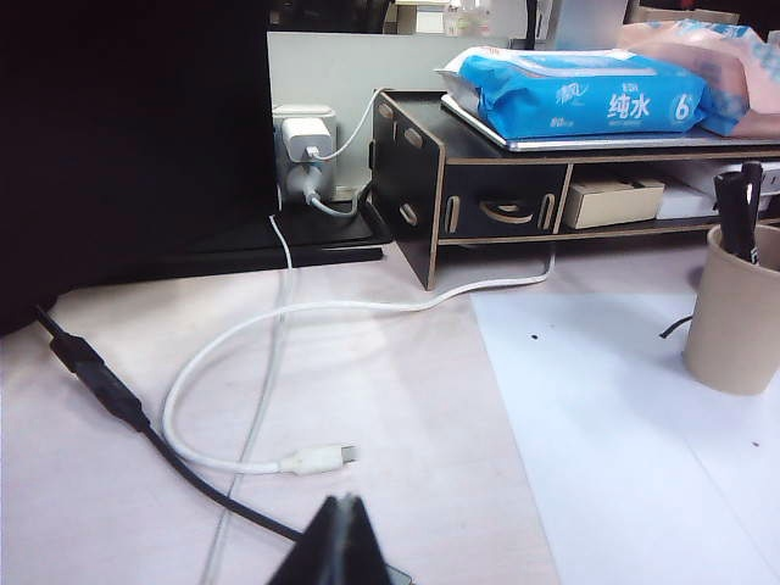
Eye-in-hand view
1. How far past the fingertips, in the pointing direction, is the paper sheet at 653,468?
0.156 m
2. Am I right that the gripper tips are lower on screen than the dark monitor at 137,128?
yes
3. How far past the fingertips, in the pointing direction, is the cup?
0.226 m
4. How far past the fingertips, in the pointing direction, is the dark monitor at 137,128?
0.274 m
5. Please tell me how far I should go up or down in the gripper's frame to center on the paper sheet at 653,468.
down 0.151 m
